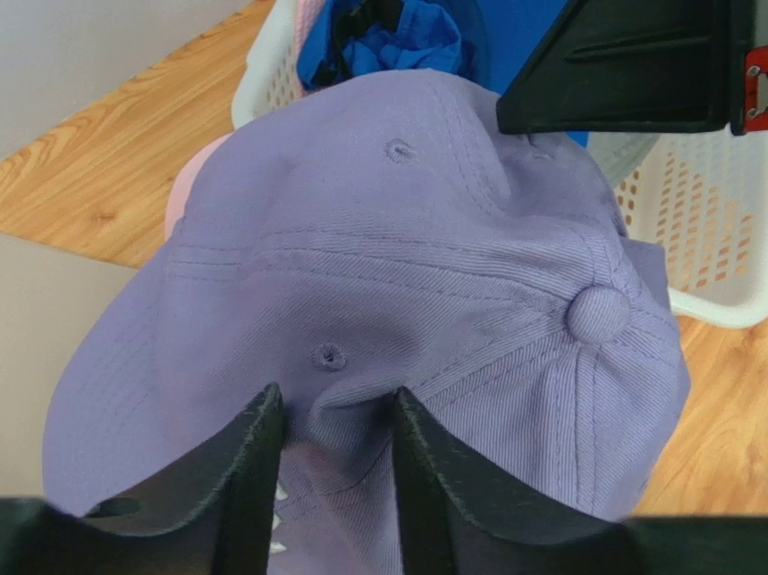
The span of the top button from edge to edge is 0.018 metres.
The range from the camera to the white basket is 0.422 metres.
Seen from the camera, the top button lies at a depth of 0.154 metres.
